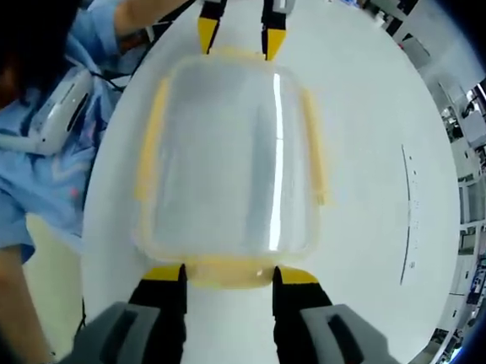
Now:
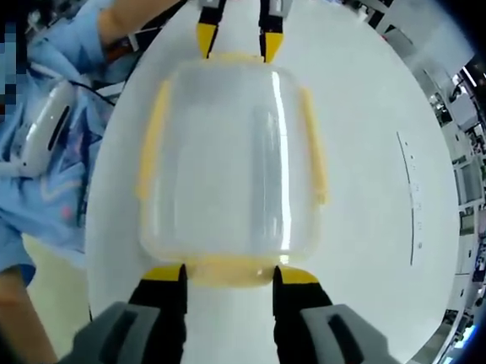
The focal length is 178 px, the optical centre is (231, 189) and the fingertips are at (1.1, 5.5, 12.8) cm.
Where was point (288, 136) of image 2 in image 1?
[288, 138]
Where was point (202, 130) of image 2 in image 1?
[200, 127]
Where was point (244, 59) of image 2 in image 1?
[245, 56]
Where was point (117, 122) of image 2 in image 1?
[122, 115]
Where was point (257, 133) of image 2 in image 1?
[257, 133]
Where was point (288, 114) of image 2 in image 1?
[289, 114]
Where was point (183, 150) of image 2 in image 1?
[180, 146]
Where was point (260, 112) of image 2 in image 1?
[260, 112]
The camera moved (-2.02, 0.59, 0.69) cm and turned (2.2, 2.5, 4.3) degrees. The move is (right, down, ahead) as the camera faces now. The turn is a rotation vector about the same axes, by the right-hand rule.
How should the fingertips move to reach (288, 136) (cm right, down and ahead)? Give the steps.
Same point in image 1: (288, 138)
Lens distortion: too large to triangulate
Estimated depth ≈ 22.3 cm
Right of the camera ≈ 7.8 cm
Down from the camera ≈ -7.0 cm
From the fingertips = (right, down, depth) − fingertips = (7.8, -7.0, 22.3) − (1.1, 5.5, 12.8) = (6.7, -12.5, 9.5) cm
If I closed now, would that point be between the fingertips? no
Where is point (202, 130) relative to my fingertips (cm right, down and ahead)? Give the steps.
Same point in image 1: (200, 127)
Lens distortion: too large to triangulate
Estimated depth ≈ 21.8 cm
Right of the camera ≈ -3.6 cm
Down from the camera ≈ -7.6 cm
From the fingertips = (right, down, depth) − fingertips = (-3.6, -7.6, 21.8) − (1.1, 5.5, 12.8) = (-4.7, -13.1, 9.0) cm
If I closed now, would that point be between the fingertips? no
